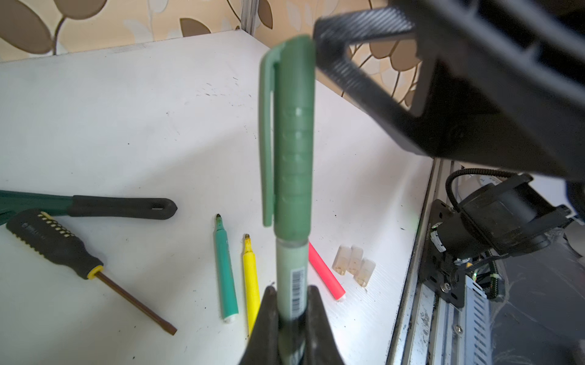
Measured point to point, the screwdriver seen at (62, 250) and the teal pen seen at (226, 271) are 15.4 centimeters apart.
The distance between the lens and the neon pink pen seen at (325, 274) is 26.8 centimeters.
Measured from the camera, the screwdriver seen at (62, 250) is 19.6 centimeters away.
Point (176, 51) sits 49.0 centimeters from the camera.
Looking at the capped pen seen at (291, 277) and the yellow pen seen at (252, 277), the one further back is the yellow pen.
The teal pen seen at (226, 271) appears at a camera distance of 23.6 centimeters.
